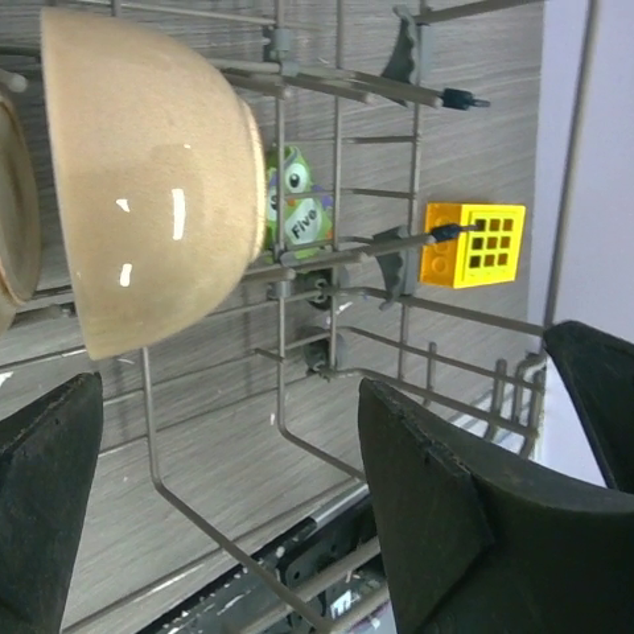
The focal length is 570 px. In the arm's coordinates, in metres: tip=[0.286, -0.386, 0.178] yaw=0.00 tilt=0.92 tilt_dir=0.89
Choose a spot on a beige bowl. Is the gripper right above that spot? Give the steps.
Beige bowl: pixel (153, 126)
Spot straight below the gripper: (134, 352)
Error right in the image ≈ -0.004 m
Error up in the image ≈ 0.069 m
Image right, in the arm's axes = (cos(yaw), sin(yaw)) = (cos(0.00), sin(0.00)) = (1.000, 0.000)
Image up, in the arm's axes = (-sin(yaw), cos(yaw)) = (0.000, 1.000)
Move = error right × image right + error up × image up = -0.004 × (1.000, 0.000) + 0.069 × (0.000, 1.000) = (-0.004, 0.069) m
Target = tip + move = (0.286, -0.386) + (-0.004, 0.069) = (0.282, -0.317) m
Distance to move = √((-0.004)² + 0.069²) = 0.069 m
Lined up (within 0.02 m)? 0.069 ≥ 0.02, so no
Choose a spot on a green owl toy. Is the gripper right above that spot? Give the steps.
Green owl toy: pixel (305, 210)
Spot straight below the gripper: (134, 352)
Error right in the image ≈ 0.167 m
Error up in the image ≈ 0.044 m
Image right, in the arm's axes = (cos(yaw), sin(yaw)) = (cos(0.00), sin(0.00)) = (1.000, 0.000)
Image up, in the arm's axes = (-sin(yaw), cos(yaw)) = (0.000, 1.000)
Move = error right × image right + error up × image up = 0.167 × (1.000, 0.000) + 0.044 × (0.000, 1.000) = (0.167, 0.044) m
Target = tip + move = (0.286, -0.386) + (0.167, 0.044) = (0.453, -0.342) m
Distance to move = √(0.167² + 0.044²) = 0.173 m
Lined up (within 0.02 m)? 0.173 ≥ 0.02, so no
